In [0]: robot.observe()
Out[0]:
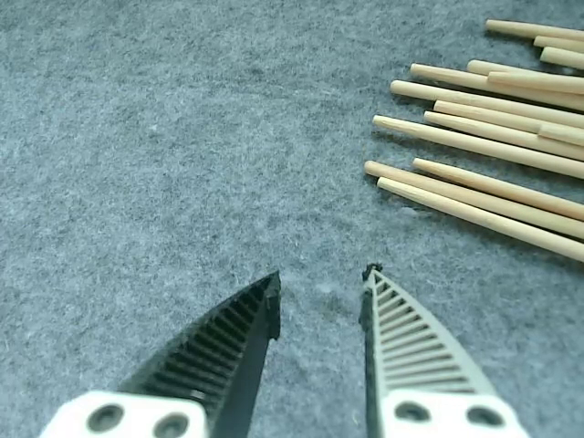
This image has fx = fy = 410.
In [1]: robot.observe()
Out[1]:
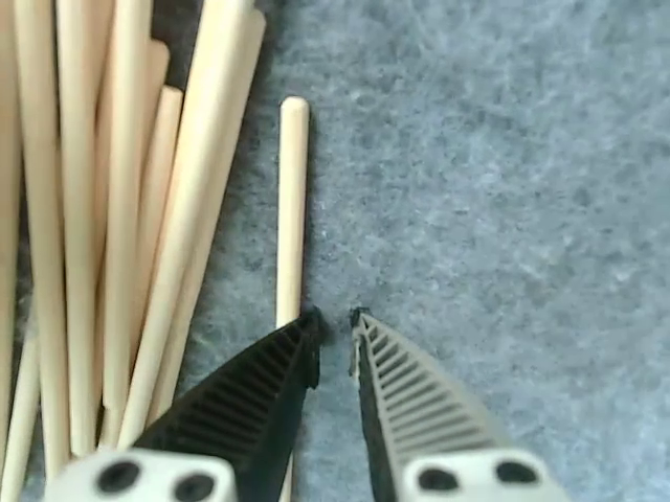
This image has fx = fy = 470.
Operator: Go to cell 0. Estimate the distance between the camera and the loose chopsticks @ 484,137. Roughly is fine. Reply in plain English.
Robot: It's roughly 16 cm from the lens.
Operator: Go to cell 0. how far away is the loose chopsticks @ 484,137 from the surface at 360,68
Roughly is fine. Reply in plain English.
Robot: Approximately 6 cm.
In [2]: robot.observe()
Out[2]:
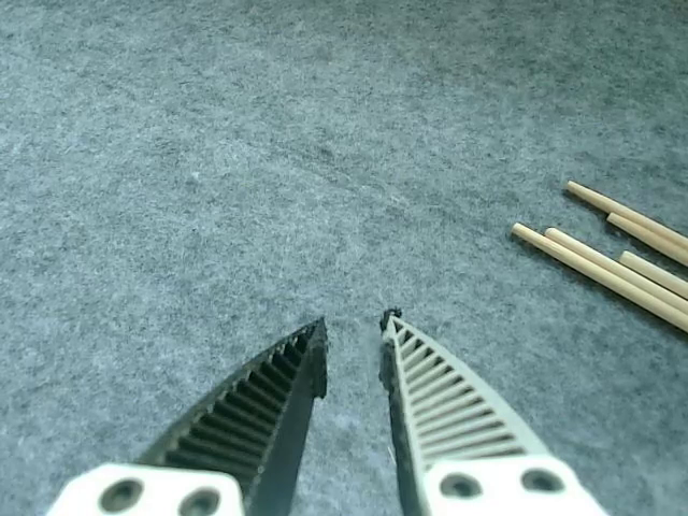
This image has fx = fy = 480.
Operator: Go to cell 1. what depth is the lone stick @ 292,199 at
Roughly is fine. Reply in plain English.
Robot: I'd estimate 10 cm.
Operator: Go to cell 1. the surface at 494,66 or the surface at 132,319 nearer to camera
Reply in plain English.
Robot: It's the surface at 494,66.
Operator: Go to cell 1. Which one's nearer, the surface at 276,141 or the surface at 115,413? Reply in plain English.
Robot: The surface at 276,141 is in front.
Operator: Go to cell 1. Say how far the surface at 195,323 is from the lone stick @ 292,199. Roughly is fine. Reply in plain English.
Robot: Approximately 4 cm.
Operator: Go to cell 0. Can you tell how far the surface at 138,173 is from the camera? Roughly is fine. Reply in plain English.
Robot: About 21 cm.
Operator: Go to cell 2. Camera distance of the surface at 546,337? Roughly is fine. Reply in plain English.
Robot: The camera is 18 cm from the surface at 546,337.
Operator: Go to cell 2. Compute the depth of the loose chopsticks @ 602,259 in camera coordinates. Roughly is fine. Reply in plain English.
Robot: Somewhere near 19 cm.
